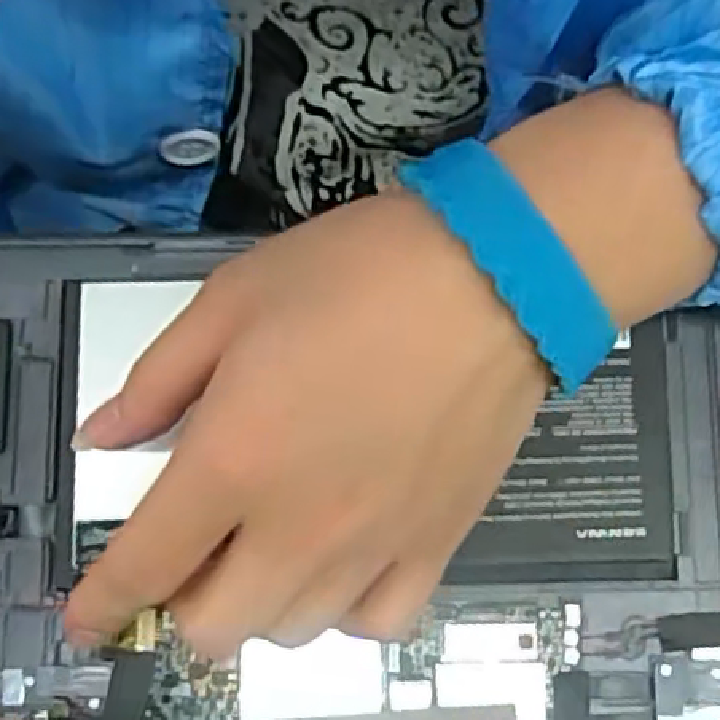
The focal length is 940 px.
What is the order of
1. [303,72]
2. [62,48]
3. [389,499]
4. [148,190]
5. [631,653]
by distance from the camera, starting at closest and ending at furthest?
[389,499] < [631,653] < [62,48] < [303,72] < [148,190]

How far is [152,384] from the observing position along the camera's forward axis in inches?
9.55

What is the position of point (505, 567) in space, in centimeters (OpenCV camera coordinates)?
(4.1, 5.9, 26.0)

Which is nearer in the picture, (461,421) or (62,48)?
(461,421)

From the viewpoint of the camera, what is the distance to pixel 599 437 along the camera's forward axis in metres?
0.27

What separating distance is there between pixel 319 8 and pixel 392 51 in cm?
2.5

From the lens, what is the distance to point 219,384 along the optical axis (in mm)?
209

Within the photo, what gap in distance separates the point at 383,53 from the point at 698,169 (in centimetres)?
12.4

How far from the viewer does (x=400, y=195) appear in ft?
0.70

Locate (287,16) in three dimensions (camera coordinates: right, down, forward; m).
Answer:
(-0.021, -0.102, 0.295)

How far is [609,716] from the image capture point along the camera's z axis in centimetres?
24.6

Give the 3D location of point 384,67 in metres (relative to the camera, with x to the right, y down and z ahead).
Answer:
(0.008, -0.090, 0.302)

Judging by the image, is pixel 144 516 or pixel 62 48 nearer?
pixel 144 516

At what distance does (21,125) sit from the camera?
0.29 m

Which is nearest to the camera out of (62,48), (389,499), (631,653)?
(389,499)

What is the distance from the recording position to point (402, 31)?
29.3 cm

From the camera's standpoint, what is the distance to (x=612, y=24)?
247mm

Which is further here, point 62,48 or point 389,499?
point 62,48

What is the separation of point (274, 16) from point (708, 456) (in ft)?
0.60

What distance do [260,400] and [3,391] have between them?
4.41 inches

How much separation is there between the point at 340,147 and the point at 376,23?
0.04 metres

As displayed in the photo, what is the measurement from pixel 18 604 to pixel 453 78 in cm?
20.3

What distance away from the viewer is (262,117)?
322 mm
